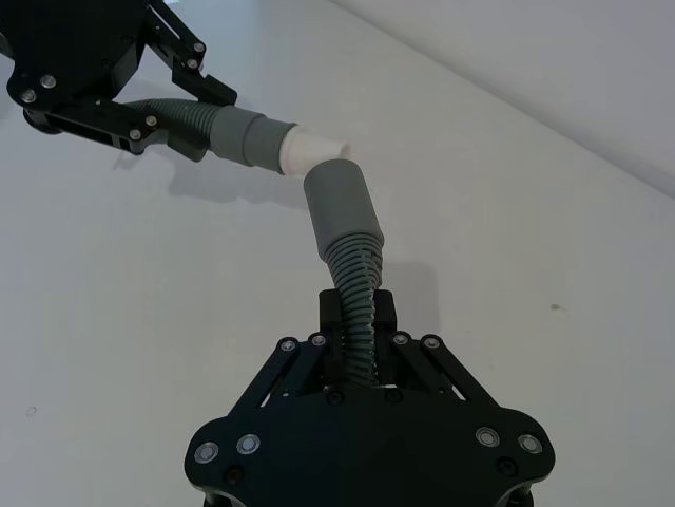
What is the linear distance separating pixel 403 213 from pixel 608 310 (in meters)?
0.16

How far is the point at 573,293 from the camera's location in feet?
0.94

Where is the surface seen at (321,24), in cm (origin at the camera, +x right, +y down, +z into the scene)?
(-2.2, -26.8, 48.4)

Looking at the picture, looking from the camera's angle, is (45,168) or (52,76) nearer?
(52,76)

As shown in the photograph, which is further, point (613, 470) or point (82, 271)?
point (82, 271)

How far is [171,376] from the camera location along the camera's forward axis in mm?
261

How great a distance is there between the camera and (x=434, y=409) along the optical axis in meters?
0.12

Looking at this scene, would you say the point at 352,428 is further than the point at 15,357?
No

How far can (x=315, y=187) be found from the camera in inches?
7.24

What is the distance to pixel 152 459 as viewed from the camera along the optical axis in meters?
0.24

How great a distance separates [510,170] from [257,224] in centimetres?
21.6

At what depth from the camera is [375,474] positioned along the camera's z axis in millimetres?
98

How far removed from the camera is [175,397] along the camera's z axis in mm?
255

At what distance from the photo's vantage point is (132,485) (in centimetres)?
23.1

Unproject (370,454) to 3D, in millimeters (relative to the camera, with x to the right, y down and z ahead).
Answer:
(8, 50, 103)

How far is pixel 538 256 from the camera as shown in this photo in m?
0.30

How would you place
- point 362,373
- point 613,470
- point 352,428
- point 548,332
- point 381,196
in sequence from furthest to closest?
point 381,196 → point 548,332 → point 613,470 → point 362,373 → point 352,428

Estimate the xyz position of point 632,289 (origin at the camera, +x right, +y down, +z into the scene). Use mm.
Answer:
(203, 25, 284)

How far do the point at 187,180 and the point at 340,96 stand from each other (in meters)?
0.17

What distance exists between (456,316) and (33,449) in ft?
0.90

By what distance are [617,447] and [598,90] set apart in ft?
0.88

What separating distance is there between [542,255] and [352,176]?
0.19 metres

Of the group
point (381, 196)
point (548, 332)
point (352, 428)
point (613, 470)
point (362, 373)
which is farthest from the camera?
point (381, 196)
